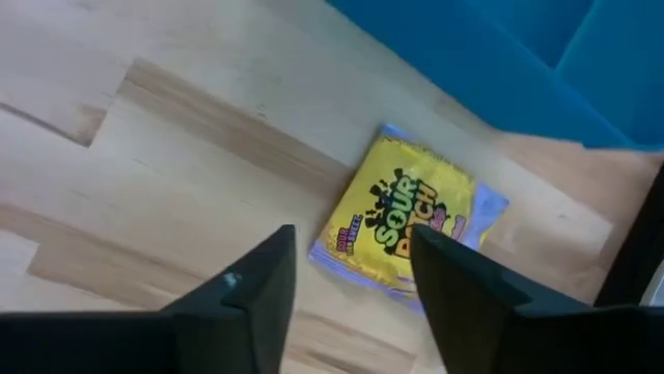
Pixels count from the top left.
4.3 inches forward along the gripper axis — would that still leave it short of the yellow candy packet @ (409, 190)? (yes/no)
no
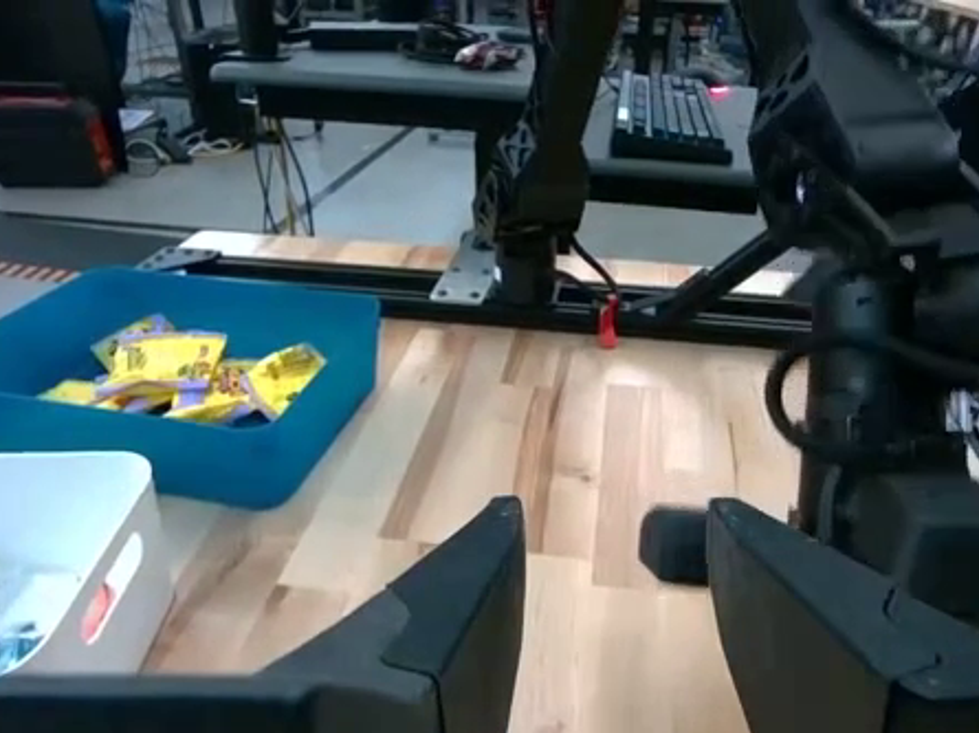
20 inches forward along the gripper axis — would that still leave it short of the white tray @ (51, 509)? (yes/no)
no
